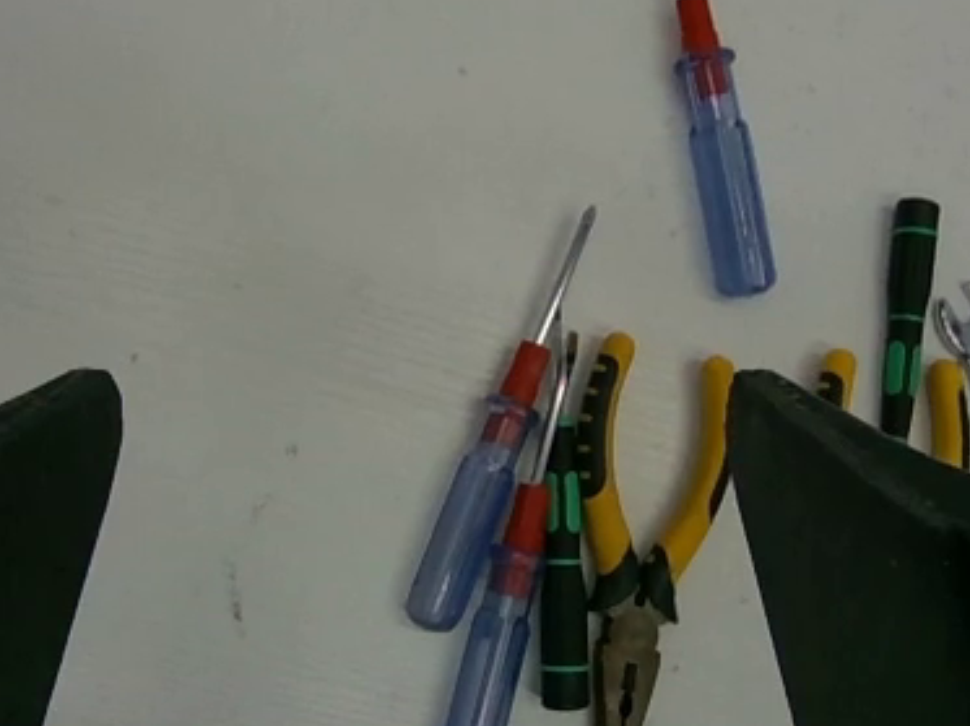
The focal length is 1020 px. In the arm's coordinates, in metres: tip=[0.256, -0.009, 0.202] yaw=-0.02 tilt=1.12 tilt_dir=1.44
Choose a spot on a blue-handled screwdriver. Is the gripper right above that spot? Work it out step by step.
Blue-handled screwdriver: at (721, 141)
Going straight down, the gripper lands at: (315, 459)
Offset right in the picture ≈ 0.144 m
Offset up in the picture ≈ 0.114 m
Picture right, in the arm's axes = (cos(yaw), sin(yaw)) = (cos(-0.02), sin(-0.02)) = (1.000, -0.020)
Picture up, in the arm's axes = (-sin(yaw), cos(yaw)) = (0.020, 1.000)
Move = offset right × picture right + offset up × picture up = 0.144 × (1.000, -0.020) + 0.114 × (0.020, 1.000) = (0.146, 0.111) m
Goal = tip + move = (0.256, -0.009) + (0.146, 0.111) = (0.402, 0.102) m
Length of the move = √(0.146² + 0.111²) = 0.183 m
Lined up (within 0.02 m)? 0.183 ≥ 0.02, so no
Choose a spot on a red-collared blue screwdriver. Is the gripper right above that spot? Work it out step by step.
Red-collared blue screwdriver: at (485, 480)
Going straight down, the gripper lands at: (315, 459)
Offset right in the picture ≈ 0.055 m
Offset up in the picture ≈ -0.008 m
Picture right, in the arm's axes = (cos(yaw), sin(yaw)) = (cos(-0.02), sin(-0.02)) = (1.000, -0.020)
Picture up, in the arm's axes = (-sin(yaw), cos(yaw)) = (0.020, 1.000)
Move = offset right × picture right + offset up × picture up = 0.055 × (1.000, -0.020) + (-0.008) × (0.020, 1.000) = (0.055, -0.009) m
Goal = tip + move = (0.256, -0.009) + (0.055, -0.009) = (0.311, -0.018) m
Length of the move = √(0.055² + (-0.009)²) = 0.056 m
Lined up (within 0.02 m)? 0.056 ≥ 0.02, so no
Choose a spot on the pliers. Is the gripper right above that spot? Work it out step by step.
Pliers: at (635, 597)
Going straight down, the gripper lands at: (315, 459)
Offset right in the picture ≈ 0.108 m
Offset up in the picture ≈ -0.047 m
Picture right, in the arm's axes = (cos(yaw), sin(yaw)) = (cos(-0.02), sin(-0.02)) = (1.000, -0.020)
Picture up, in the arm's axes = (-sin(yaw), cos(yaw)) = (0.020, 1.000)
Move = offset right × picture right + offset up × picture up = 0.108 × (1.000, -0.020) + (-0.047) × (0.020, 1.000) = (0.107, -0.049) m
Goal = tip + move = (0.256, -0.009) + (0.107, -0.049) = (0.363, -0.058) m
Length of the move = √(0.107² + (-0.049)²) = 0.118 m
Lined up (within 0.02 m)? 0.118 ≥ 0.02, so no
